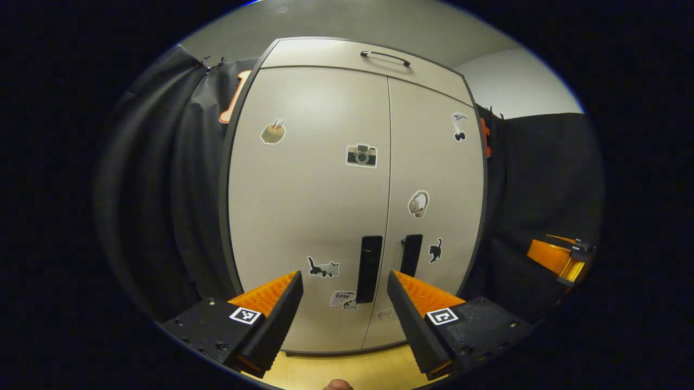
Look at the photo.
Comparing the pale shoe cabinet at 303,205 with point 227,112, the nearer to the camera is the pale shoe cabinet at 303,205.
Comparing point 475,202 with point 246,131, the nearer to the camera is point 246,131.
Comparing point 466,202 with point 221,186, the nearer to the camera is point 221,186.
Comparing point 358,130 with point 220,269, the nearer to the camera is point 358,130.
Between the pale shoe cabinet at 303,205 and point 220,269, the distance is 51.3 cm.
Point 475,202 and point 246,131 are 45.2 cm apart.
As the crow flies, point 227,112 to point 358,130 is 48.4 cm.
